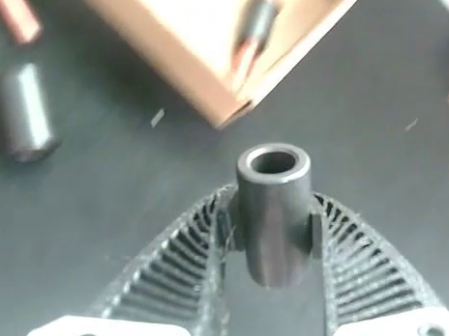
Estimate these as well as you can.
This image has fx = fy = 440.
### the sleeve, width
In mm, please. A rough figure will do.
22 mm.

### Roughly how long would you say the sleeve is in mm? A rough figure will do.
41 mm.

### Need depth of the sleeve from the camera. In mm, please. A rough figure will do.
108 mm.

